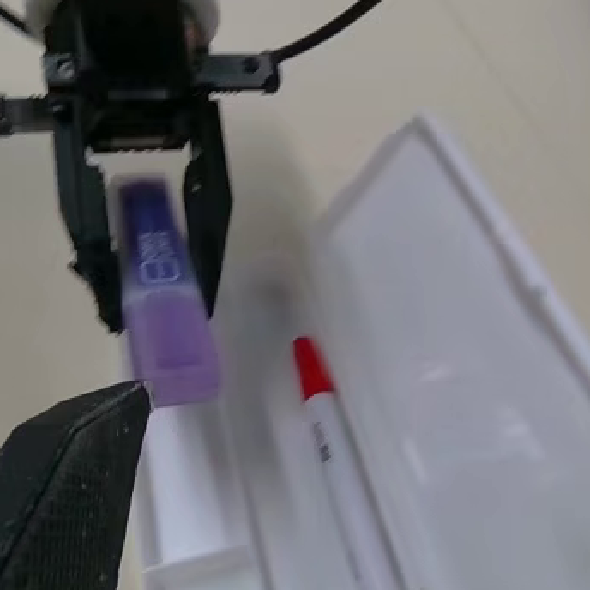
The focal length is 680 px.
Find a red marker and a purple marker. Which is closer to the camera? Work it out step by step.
Red marker: pixel (367, 553), depth ≈ 23.5 cm
Purple marker: pixel (174, 352), depth ≈ 20.7 cm
Compare the depths: 20.7 < 23.5
Closer: purple marker
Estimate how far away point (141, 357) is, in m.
0.206
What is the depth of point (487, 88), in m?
0.433
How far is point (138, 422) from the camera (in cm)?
9.7
